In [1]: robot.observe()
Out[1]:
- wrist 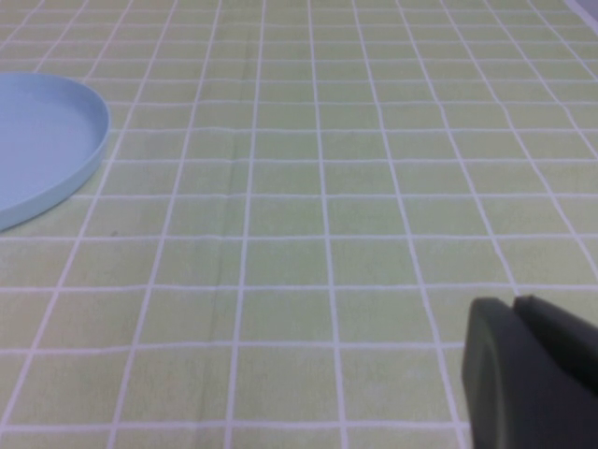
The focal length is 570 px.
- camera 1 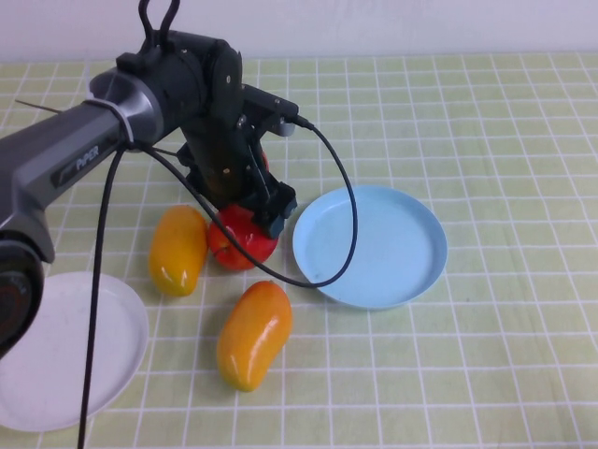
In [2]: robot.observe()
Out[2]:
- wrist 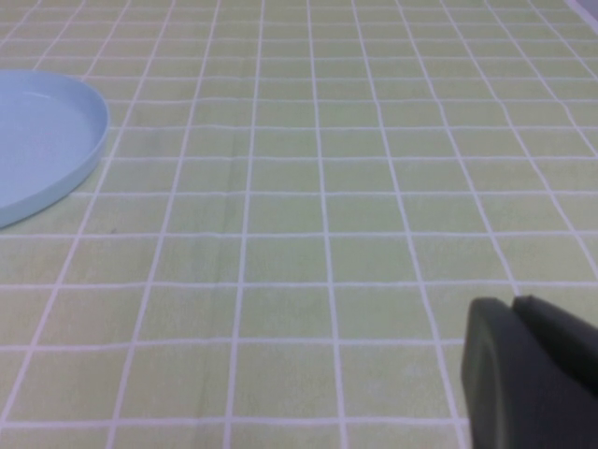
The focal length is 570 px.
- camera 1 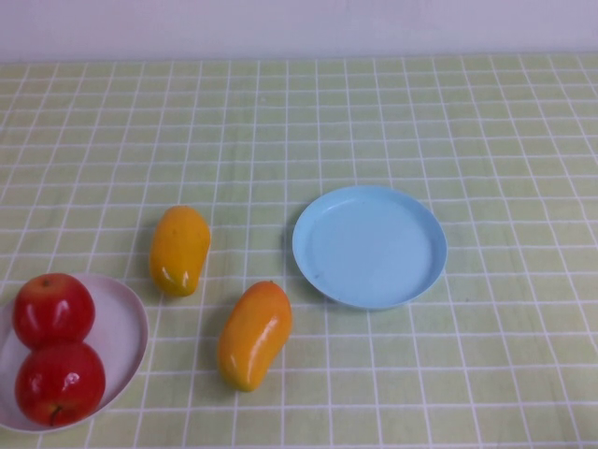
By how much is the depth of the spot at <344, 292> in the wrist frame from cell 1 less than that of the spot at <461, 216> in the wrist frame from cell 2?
4.6 centimetres
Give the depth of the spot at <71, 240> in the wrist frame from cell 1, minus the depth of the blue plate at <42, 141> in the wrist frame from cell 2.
-7.1 centimetres
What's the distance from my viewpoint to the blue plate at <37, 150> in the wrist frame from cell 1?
40.2 centimetres
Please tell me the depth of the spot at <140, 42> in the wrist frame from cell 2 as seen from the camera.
54.3 centimetres
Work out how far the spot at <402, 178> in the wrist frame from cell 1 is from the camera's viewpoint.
38.5 centimetres
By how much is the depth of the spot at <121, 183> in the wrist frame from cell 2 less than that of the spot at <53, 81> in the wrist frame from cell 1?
7.7 centimetres
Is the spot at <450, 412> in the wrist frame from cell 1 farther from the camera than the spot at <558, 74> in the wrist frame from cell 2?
no
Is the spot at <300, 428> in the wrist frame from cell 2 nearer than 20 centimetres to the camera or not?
no
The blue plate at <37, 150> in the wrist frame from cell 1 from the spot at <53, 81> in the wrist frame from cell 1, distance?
8.1 centimetres
